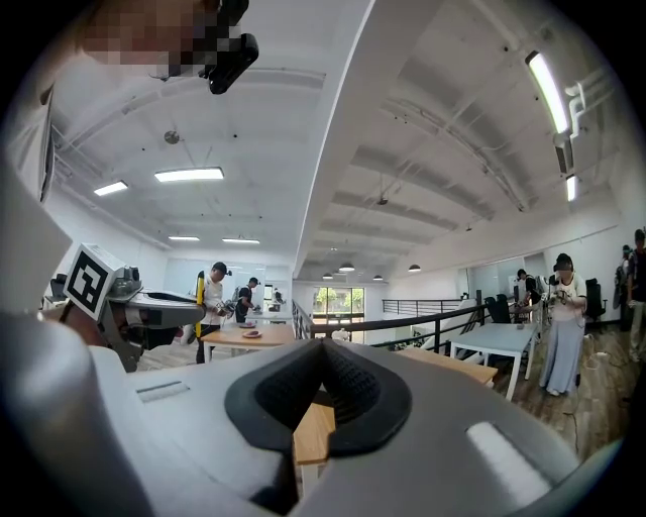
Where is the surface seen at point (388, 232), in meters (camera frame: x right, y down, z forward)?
(2.415, -1.026, 5.423)

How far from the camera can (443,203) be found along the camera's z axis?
3.493m

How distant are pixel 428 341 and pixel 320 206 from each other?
396.9 centimetres

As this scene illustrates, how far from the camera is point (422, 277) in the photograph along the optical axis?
6095mm

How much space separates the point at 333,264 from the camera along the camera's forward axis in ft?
24.615

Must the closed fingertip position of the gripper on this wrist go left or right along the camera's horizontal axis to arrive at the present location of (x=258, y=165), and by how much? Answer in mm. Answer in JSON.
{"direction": "left", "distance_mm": 1254}

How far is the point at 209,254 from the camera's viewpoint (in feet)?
16.738

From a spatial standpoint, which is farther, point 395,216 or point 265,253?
point 265,253

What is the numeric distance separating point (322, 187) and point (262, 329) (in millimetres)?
1963

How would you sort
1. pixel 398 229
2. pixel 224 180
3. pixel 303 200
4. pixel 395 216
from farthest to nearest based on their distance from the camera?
pixel 398 229 → pixel 395 216 → pixel 303 200 → pixel 224 180

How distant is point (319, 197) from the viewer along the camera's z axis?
1.358 meters

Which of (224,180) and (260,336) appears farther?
(224,180)

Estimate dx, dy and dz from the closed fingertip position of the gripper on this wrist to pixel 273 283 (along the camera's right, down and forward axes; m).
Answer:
(-1.943, 0.840, 5.548)

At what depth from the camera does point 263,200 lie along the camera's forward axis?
373.3 centimetres

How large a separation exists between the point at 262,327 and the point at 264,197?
122.14 inches

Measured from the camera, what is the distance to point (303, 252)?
3.250 metres

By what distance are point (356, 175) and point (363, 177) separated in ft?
0.551

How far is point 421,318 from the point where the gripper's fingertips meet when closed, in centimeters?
184.9

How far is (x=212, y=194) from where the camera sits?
3269 millimetres

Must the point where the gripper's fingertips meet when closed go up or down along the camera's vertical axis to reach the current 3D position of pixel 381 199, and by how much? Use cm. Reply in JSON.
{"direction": "up", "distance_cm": 110.8}

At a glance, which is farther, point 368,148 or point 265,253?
point 265,253

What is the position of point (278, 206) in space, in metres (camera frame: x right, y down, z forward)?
(-1.277, -1.499, 4.034)

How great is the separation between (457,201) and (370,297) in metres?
5.831

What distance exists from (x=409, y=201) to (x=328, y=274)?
4593 millimetres

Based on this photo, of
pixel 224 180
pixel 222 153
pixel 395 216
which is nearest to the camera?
pixel 222 153

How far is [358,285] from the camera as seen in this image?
294.63 inches

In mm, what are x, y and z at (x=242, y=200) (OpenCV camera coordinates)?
(-2183, -1608, 3674)
